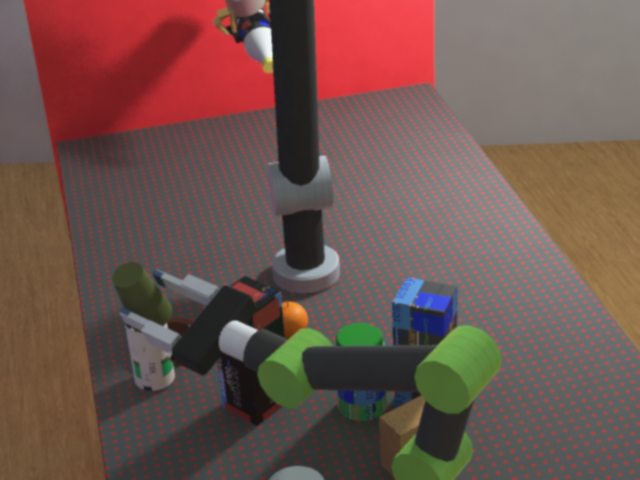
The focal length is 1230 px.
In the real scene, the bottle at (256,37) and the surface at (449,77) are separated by 1.94 m, point to point.
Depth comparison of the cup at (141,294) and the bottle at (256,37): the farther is the bottle.
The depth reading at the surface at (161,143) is 2.60 m.
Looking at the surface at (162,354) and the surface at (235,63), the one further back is the surface at (235,63).
